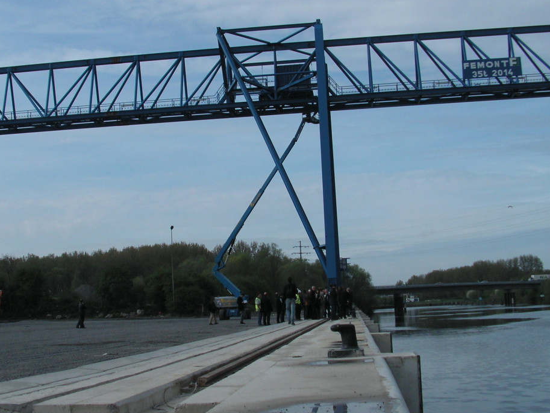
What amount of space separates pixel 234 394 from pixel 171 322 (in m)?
30.6

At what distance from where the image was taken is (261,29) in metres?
31.2

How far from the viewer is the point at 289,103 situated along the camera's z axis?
105ft

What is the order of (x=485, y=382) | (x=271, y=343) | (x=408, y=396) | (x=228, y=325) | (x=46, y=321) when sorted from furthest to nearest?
(x=46, y=321), (x=228, y=325), (x=485, y=382), (x=271, y=343), (x=408, y=396)

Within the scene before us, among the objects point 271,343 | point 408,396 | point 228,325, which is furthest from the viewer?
point 228,325

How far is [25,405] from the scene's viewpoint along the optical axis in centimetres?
504

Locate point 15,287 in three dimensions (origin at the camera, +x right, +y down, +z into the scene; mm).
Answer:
(-24603, 7723, 61329)

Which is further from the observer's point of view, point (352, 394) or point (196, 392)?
point (196, 392)

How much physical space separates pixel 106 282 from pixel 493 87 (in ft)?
149

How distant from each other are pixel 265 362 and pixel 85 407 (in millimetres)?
4126

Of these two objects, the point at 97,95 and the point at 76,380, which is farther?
the point at 97,95

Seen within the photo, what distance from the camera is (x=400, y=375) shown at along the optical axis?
25.5 feet

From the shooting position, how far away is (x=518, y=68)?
1222 inches

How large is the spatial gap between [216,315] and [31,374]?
21625 mm

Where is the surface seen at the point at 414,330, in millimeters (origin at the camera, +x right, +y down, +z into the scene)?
(8844, 7895, 43201)

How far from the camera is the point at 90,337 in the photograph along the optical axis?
19.1m

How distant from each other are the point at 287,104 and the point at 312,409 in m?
28.1

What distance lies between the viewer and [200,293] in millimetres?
58211

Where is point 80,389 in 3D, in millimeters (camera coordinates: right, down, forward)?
(-1859, 1750, 6241)

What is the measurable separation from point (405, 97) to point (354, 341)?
23707 mm

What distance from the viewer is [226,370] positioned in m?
8.38

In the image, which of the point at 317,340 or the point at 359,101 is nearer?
the point at 317,340

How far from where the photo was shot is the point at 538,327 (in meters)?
37.3
